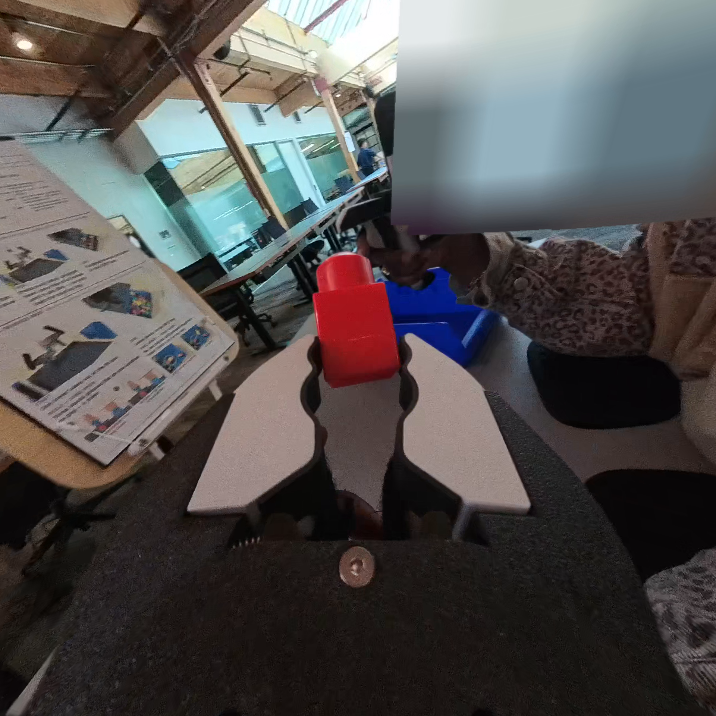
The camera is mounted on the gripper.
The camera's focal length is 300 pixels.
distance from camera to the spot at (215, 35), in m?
The spot at (215, 35) appears at a camera distance of 3.513 metres.
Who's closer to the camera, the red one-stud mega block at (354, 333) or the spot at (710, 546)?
Checking the red one-stud mega block at (354, 333) against the spot at (710, 546), the one with less depth is the red one-stud mega block at (354, 333).
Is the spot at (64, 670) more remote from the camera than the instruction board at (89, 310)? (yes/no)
No
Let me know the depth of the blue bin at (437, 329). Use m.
The blue bin at (437, 329) has a depth from the camera of 0.456 metres.
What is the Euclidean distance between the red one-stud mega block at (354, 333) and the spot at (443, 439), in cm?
In the real scene, the red one-stud mega block at (354, 333) and the spot at (443, 439) are separated by 5.8 centimetres, point to point.
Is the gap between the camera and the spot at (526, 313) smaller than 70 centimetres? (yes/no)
Yes
